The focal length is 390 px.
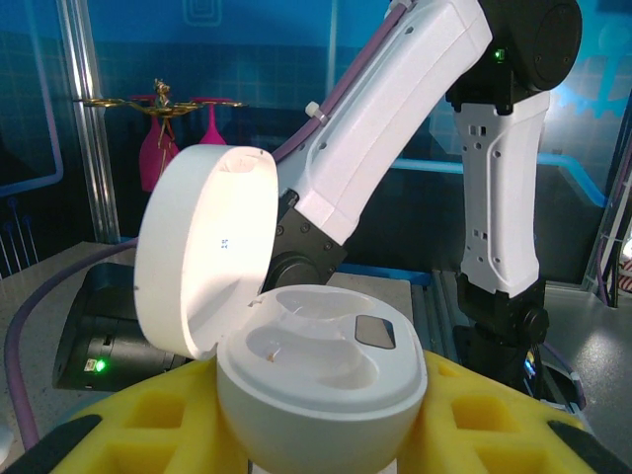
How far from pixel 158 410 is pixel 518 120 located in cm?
32.7

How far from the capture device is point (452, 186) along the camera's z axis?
0.71 m

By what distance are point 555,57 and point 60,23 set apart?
0.84 metres

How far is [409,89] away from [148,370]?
0.23 metres

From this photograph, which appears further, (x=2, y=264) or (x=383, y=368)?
(x=2, y=264)

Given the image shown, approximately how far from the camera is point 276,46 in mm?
695

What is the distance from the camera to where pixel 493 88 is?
299 millimetres

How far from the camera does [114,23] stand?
74.0 centimetres

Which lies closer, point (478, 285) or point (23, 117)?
point (478, 285)

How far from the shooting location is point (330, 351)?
0.07 meters

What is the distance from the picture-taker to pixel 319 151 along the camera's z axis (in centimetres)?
24.1

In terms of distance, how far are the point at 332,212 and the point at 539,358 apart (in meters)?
0.41

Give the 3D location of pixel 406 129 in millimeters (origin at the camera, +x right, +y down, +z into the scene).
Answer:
(60, -71, 256)

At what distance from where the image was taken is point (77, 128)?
79.1cm

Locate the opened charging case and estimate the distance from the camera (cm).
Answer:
(322, 379), 6.4 cm

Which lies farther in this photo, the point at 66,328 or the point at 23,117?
the point at 23,117

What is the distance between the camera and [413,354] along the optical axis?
74 millimetres

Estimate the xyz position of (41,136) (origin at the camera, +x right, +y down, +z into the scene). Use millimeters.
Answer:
(-515, -187, 714)
